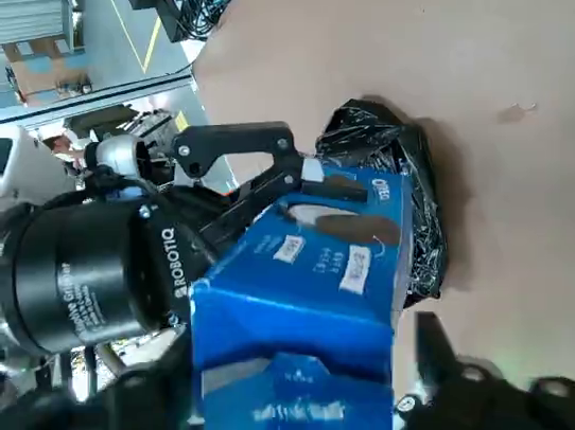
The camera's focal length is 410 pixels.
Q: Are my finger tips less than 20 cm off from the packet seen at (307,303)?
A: yes
